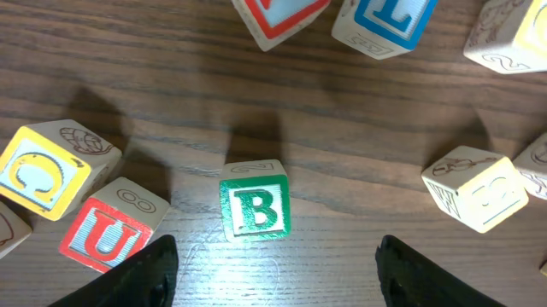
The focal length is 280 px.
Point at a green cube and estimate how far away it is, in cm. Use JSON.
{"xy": [255, 199], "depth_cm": 12.0}
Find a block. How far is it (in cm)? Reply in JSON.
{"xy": [472, 180], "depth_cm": 13.1}
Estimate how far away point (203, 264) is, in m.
0.16
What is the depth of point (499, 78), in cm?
15.3
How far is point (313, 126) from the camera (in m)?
0.15
